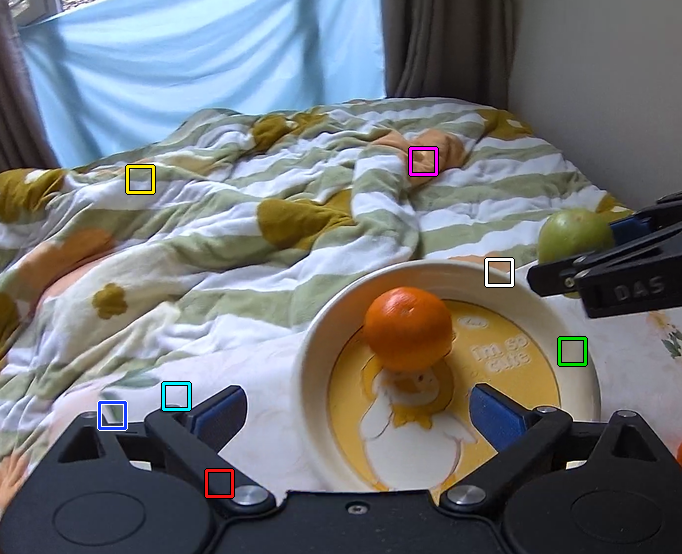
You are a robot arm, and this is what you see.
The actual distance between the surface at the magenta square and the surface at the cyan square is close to sixty-eight centimetres.
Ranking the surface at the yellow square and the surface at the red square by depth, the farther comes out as the surface at the yellow square.
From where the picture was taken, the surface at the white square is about twenty-six centimetres away.
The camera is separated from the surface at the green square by twenty-one centimetres.
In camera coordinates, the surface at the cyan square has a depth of twenty-five centimetres.
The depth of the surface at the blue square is twenty-four centimetres.
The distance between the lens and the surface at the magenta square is seventy-six centimetres.
